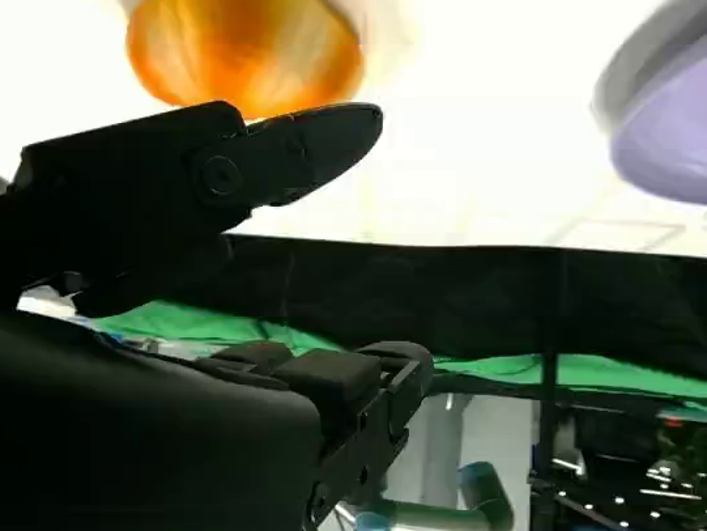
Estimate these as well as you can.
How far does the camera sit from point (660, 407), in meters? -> The estimated depth of point (660, 407) from the camera is 1.25 m.
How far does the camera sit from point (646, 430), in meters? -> The estimated depth of point (646, 430) from the camera is 3.32 m.
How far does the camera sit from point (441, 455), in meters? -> The estimated depth of point (441, 455) from the camera is 1.55 m.
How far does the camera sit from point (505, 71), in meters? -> The estimated depth of point (505, 71) from the camera is 0.24 m.
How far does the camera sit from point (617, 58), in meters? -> The estimated depth of point (617, 58) from the camera is 0.23 m.
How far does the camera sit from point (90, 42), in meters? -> The estimated depth of point (90, 42) from the camera is 0.25 m.
